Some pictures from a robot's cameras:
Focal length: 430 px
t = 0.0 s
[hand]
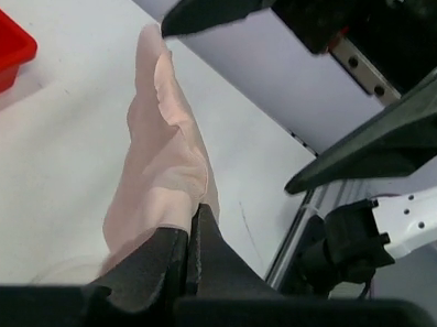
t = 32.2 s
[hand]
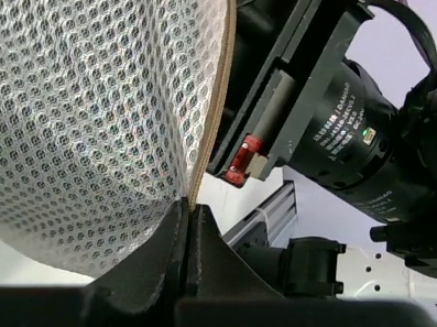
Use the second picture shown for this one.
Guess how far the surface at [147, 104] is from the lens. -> Roughly 146 millimeters
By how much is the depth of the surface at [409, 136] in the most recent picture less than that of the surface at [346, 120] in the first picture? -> 580 millimeters
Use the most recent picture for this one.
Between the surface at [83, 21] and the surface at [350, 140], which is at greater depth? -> The surface at [350, 140]
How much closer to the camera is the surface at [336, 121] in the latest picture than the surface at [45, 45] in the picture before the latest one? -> 431 millimeters
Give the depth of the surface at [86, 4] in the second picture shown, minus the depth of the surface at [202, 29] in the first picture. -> -66 millimeters
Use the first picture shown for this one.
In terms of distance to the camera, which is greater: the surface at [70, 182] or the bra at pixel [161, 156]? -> The surface at [70, 182]
